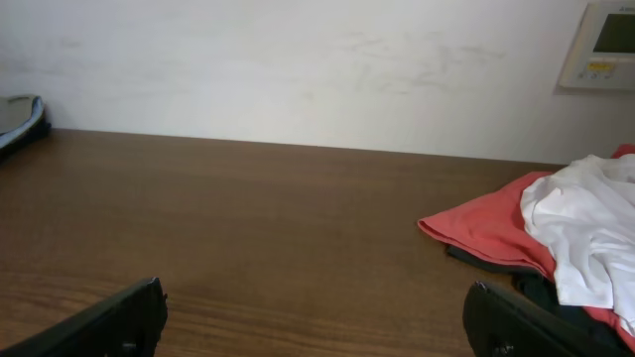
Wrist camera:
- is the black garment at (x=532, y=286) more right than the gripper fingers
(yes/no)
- yes
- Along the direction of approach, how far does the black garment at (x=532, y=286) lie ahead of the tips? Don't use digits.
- eighteen centimetres
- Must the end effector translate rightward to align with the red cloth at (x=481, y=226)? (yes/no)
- yes
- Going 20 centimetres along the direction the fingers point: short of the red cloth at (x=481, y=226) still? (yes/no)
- yes
